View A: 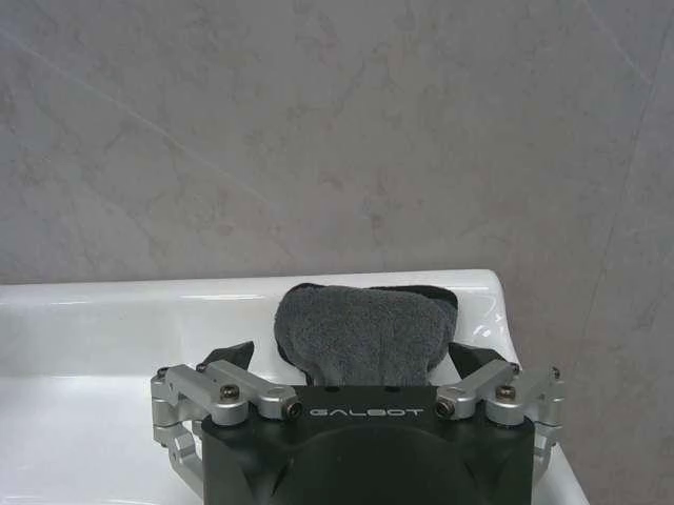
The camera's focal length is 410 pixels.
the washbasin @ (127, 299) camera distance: 28.3 cm
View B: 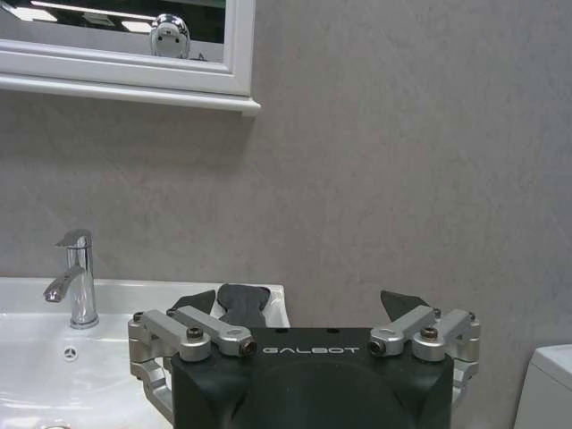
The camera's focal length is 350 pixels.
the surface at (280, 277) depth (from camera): 79.4 cm
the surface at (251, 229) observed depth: 76.3 cm
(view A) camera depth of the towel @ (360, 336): 22.2 cm
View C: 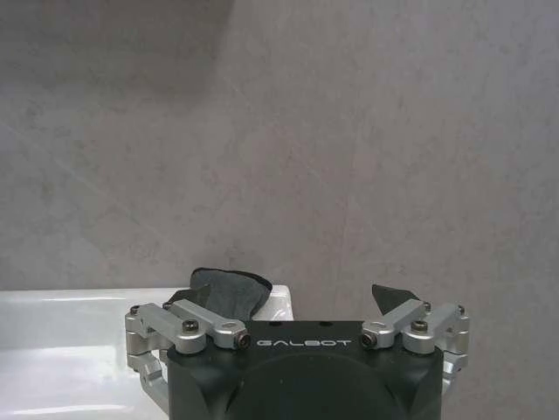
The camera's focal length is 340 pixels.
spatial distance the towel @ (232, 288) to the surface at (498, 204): 42.7 cm
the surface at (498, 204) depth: 52.8 cm
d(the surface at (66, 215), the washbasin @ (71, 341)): 15.8 cm
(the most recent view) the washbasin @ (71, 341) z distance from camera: 42.3 cm
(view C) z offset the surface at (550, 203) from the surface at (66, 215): 13.6 cm
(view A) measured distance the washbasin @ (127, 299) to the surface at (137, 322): 1.7 cm
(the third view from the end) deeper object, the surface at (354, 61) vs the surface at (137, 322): The surface at (137, 322)
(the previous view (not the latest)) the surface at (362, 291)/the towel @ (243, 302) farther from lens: The surface at (362, 291)
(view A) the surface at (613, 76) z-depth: 23.0 cm
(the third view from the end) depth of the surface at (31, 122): 24.8 cm
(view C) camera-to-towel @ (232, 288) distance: 42.6 cm
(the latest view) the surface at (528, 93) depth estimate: 48.5 cm
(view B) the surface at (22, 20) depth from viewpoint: 57.5 cm
